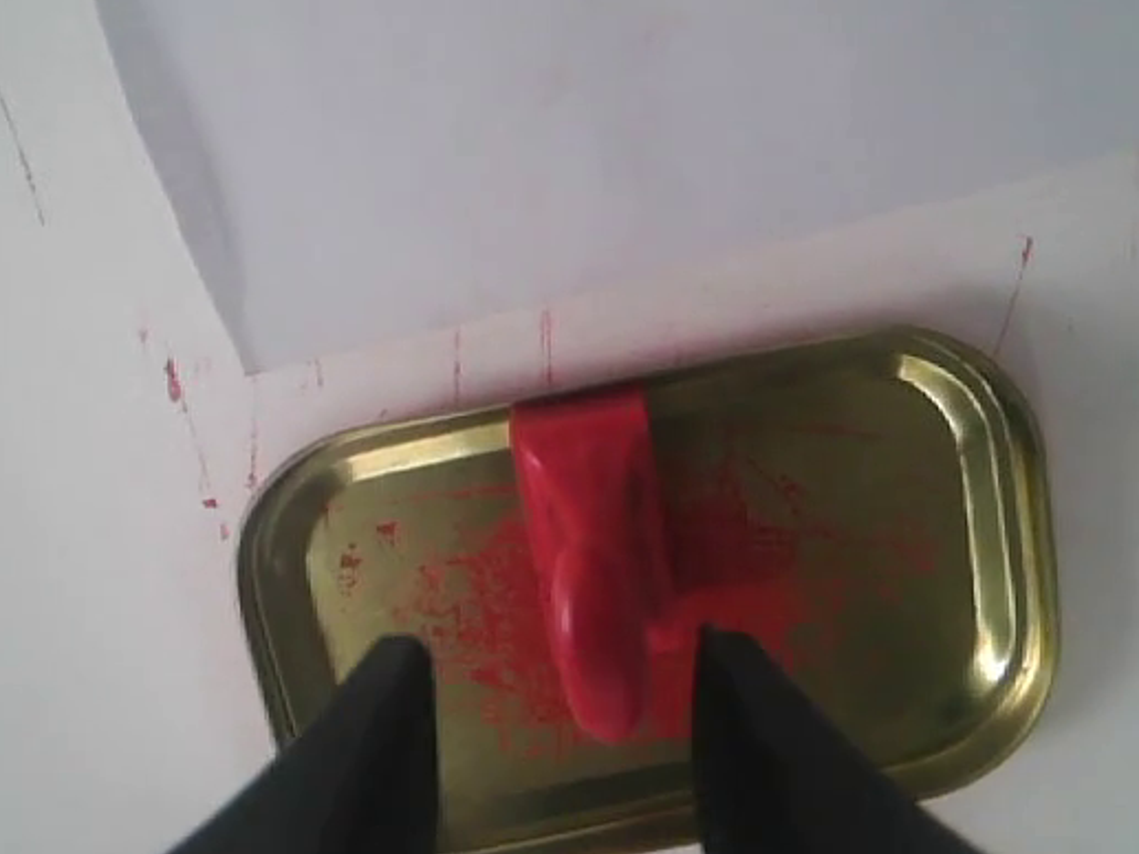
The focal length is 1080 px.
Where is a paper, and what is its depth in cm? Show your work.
Position in the image: (406, 137)
Opposite edges: (153, 157), (1087, 157)
Apparent span = 1087 - 153 = 934 px
True span ≈ 14.7 cm
Depth = focal length × true span / apparent span = 1080 × 14.7 / 934 = 17.0 cm
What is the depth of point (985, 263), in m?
0.177
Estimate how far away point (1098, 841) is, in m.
0.201
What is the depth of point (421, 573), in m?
0.185
